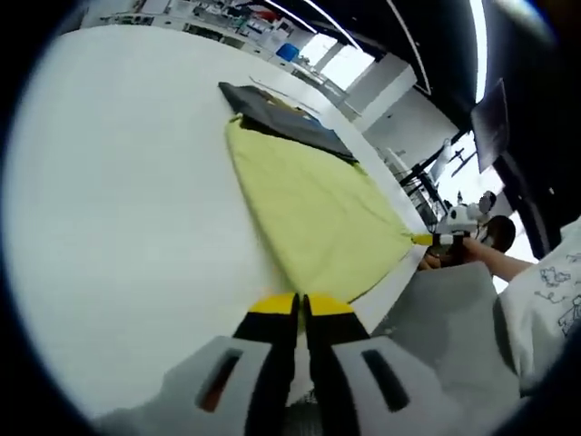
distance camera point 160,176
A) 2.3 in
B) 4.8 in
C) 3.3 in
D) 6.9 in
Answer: B
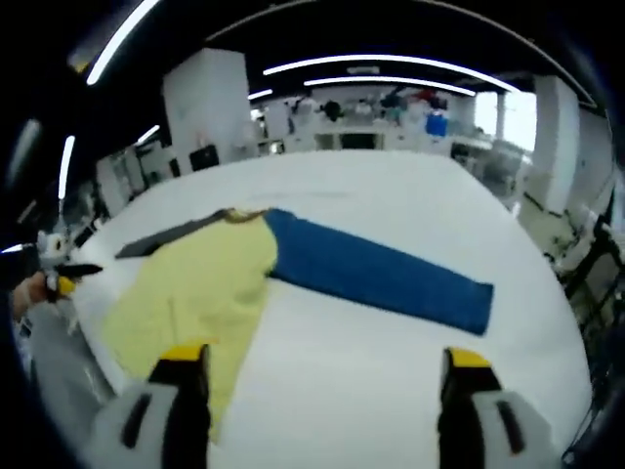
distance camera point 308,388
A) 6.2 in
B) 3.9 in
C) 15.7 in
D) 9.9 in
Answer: A
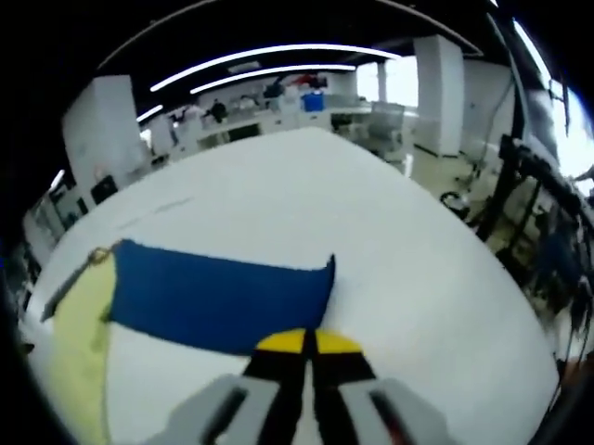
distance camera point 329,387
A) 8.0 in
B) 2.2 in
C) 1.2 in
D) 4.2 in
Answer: B
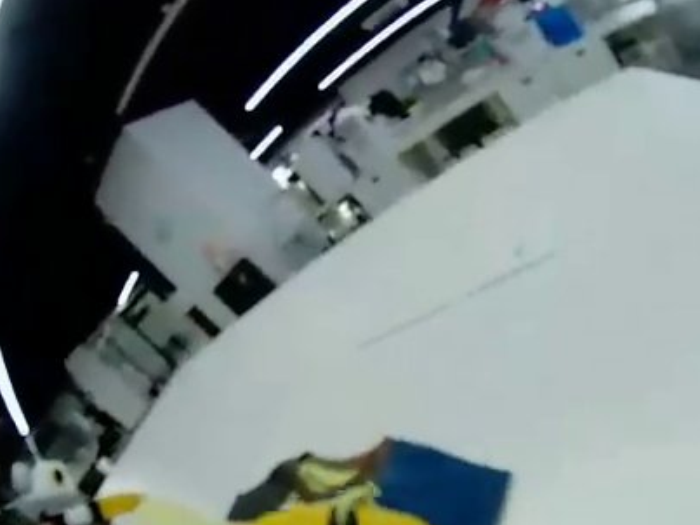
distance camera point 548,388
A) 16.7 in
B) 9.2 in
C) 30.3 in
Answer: B
